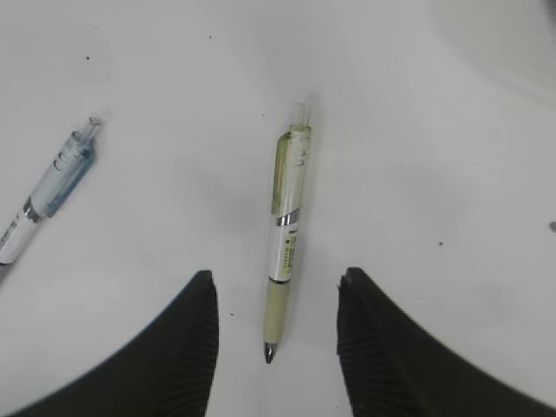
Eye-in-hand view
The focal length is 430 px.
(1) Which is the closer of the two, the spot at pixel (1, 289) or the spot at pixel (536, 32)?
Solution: The spot at pixel (536, 32)
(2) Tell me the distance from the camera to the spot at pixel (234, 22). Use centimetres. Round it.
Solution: 20 cm
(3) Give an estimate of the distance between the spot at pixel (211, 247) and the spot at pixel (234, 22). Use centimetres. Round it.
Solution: 12 cm
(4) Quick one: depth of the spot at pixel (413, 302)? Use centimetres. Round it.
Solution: 24 cm
